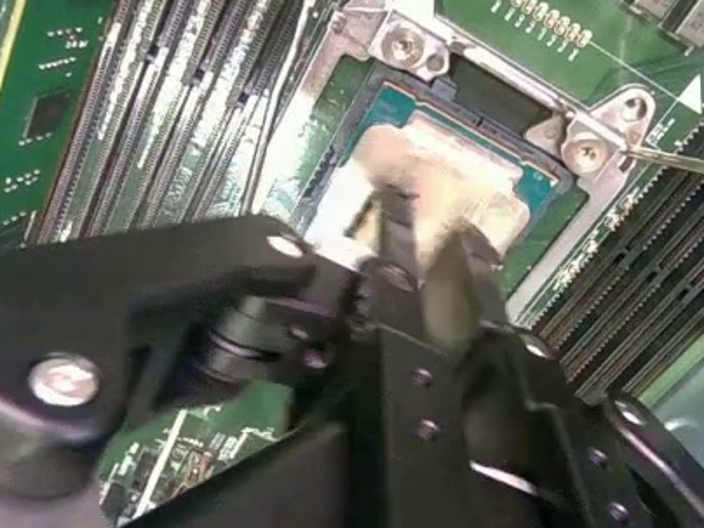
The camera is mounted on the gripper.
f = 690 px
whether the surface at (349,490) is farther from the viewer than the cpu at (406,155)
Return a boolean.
false
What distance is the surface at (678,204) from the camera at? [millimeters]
159
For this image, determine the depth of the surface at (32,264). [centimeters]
8.0
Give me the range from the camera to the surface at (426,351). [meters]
0.096
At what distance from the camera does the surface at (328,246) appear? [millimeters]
162
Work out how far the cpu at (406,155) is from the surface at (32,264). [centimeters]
8.9
